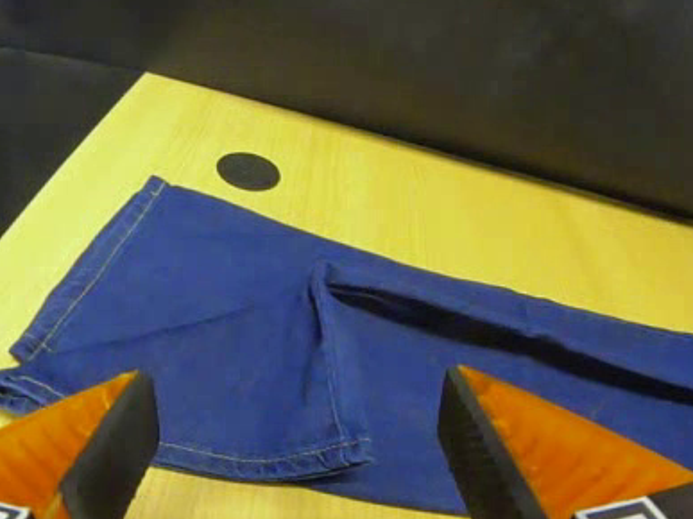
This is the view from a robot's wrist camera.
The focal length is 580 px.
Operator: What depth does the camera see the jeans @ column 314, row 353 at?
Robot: The distance between the lens and the jeans @ column 314, row 353 is 342 mm.
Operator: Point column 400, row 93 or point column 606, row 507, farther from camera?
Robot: Between point column 400, row 93 and point column 606, row 507, the greater distance from the camera belongs to point column 400, row 93.
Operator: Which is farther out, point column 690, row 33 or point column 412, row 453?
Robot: Of point column 690, row 33 and point column 412, row 453, the one farther from the camera is point column 690, row 33.
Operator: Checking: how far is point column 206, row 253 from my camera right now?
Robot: The z-distance from the camera to point column 206, row 253 is 391 mm.
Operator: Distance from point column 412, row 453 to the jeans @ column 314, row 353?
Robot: The estimated distance from point column 412, row 453 to the jeans @ column 314, row 353 is 90 mm.
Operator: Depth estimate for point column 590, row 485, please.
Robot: From the viewpoint of this photo, point column 590, row 485 is 97 mm away.
